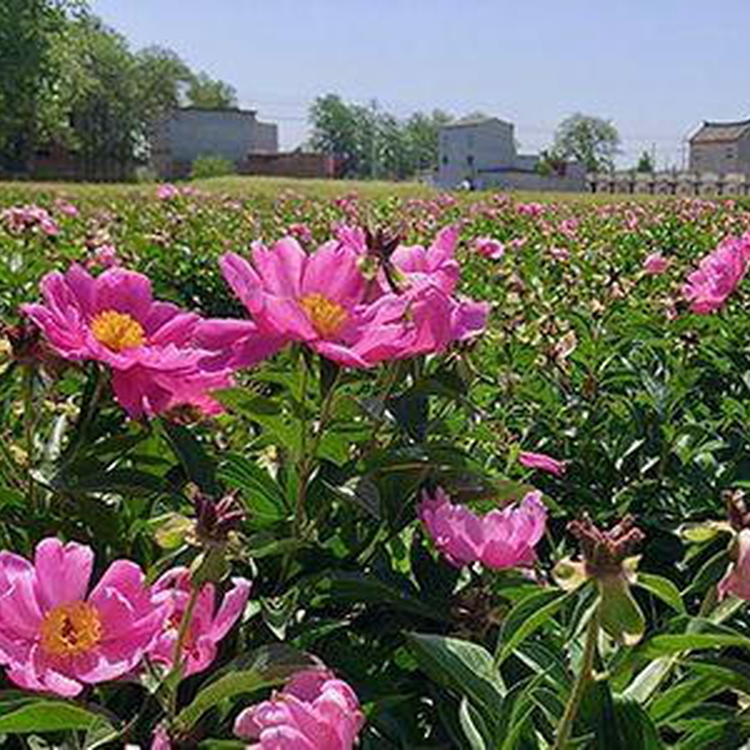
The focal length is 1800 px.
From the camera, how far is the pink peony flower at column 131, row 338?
around 99.4 cm
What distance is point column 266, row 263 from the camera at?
around 99.4 cm
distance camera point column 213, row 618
around 99.0 cm
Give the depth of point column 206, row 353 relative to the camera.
around 99.4 cm
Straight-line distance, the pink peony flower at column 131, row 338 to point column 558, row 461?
around 25.1 cm
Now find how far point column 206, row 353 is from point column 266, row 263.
around 6.0 cm
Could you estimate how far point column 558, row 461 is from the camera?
around 103.2 cm
